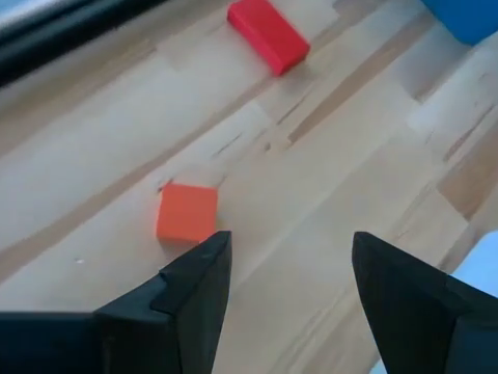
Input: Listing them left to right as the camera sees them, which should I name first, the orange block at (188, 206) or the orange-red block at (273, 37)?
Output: the orange block
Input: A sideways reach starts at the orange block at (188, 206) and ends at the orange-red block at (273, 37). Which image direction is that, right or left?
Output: right
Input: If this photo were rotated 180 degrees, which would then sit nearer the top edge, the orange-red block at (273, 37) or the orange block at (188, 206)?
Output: the orange block
